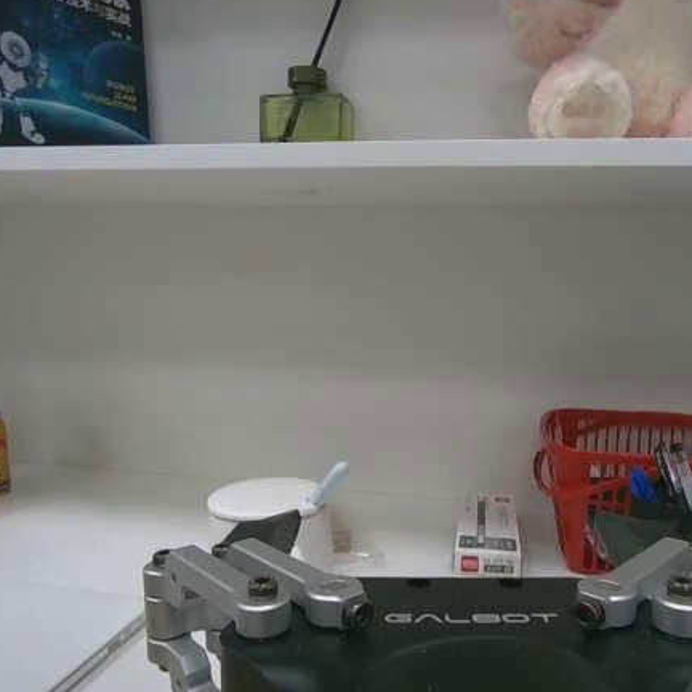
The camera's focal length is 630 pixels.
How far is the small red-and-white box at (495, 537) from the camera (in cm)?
56.1
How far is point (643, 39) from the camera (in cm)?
50.3
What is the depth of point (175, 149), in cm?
45.8
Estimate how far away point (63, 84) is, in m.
0.616
